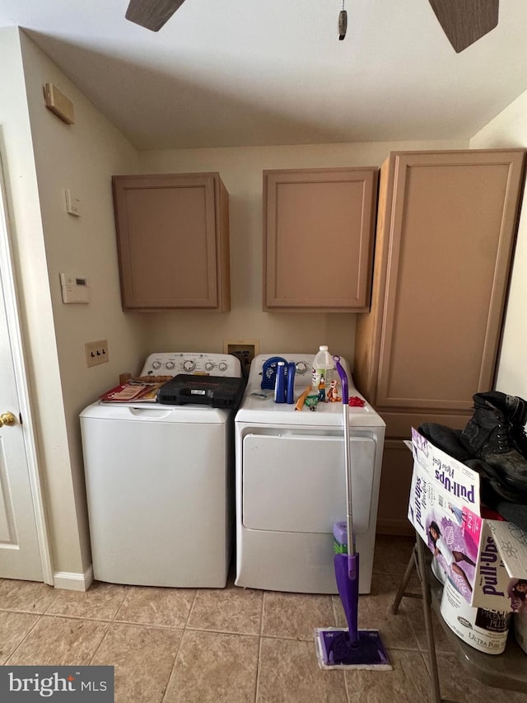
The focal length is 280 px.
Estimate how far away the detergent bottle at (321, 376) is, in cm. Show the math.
Opposite edges: (323, 345), (324, 401)
True size ≈ 29.8 cm
Apparent size = √((324 - 323)² + (401 - 345)²) = 56 px
Depth = focal length × true size / apparent size = 280 × 29.8 / 56 = 149.0 cm
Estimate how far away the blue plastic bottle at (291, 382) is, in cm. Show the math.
Opposite edges: (292, 361), (289, 404)
True size ≈ 22.0 cm
Apparent size = √((292 - 289)² + (404 - 361)²) = 43 px
Depth = focal length × true size / apparent size = 280 × 22.0 / 43 = 143.3 cm
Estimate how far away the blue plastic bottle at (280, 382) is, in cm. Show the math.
Opposite edges: (281, 360), (279, 403)
True size ≈ 21.8 cm
Apparent size = √((281 - 279)² + (403 - 360)²) = 43 px
Depth = focal length × true size / apparent size = 280 × 21.8 / 43 = 142.0 cm
